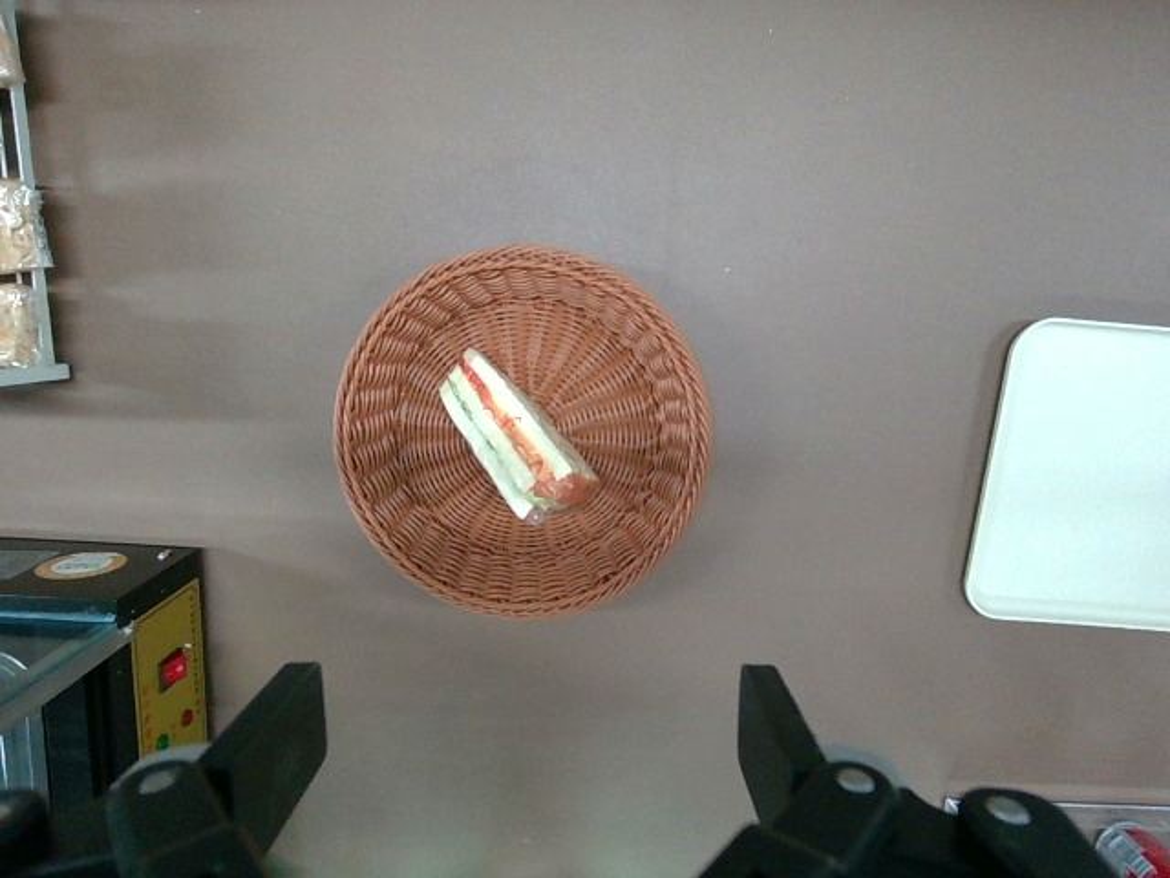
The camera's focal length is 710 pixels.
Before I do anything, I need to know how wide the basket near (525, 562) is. I'd estimate 28.9 centimetres.
